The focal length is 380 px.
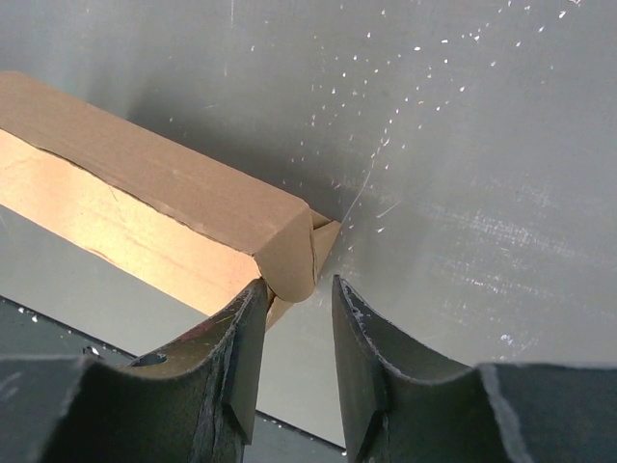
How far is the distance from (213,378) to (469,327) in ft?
0.700

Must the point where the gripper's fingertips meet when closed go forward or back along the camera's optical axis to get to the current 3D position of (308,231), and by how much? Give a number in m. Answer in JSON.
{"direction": "forward", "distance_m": 0.033}

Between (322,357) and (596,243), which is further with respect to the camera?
(322,357)

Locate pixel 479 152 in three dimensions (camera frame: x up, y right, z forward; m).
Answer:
(0.049, 0.102, 0.223)

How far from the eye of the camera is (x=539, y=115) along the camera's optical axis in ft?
0.698

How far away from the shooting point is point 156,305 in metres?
0.298

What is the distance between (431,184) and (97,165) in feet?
0.601

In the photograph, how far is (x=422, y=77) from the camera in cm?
22.7

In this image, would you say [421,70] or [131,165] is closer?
[131,165]

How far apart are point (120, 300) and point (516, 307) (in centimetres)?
29.1

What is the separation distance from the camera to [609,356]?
21.7 centimetres

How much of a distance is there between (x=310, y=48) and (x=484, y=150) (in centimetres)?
12.6

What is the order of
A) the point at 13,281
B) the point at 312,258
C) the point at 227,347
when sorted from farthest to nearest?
the point at 13,281 → the point at 312,258 → the point at 227,347

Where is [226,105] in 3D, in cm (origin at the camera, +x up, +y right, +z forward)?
(9.0, -5.7, 26.3)

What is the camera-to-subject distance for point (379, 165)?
240mm

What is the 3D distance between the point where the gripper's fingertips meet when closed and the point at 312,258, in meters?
0.045

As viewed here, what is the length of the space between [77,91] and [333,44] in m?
0.205

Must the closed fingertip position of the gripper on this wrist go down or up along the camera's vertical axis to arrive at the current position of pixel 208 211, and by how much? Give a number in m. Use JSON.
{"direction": "up", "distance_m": 0.030}

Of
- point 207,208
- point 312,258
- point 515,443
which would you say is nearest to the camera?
point 515,443

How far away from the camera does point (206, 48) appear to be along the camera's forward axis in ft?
0.858

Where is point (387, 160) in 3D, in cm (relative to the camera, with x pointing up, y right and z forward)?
(4.7, 5.0, 23.8)

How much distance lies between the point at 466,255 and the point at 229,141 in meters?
0.174

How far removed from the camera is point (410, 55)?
227 mm

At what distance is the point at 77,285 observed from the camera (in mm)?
317

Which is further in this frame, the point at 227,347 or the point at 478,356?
the point at 478,356

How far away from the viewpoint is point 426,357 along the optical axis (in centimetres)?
7.7

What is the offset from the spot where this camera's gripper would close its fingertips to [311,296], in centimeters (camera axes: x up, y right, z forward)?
(-2.3, 0.6, 11.3)
